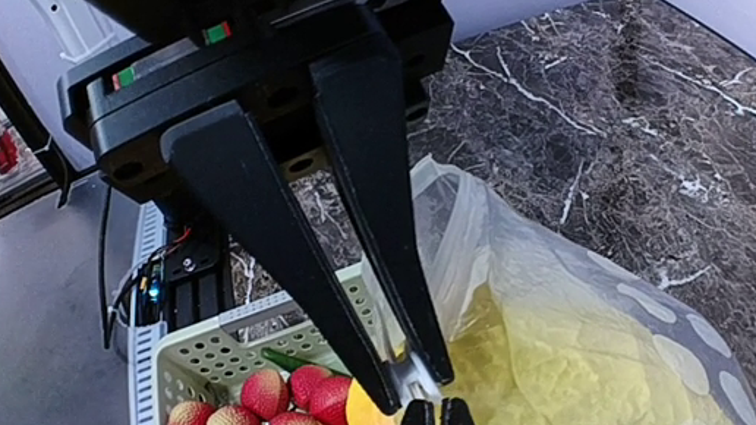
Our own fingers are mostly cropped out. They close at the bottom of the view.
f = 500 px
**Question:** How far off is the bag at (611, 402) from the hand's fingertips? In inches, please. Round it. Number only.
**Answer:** 2

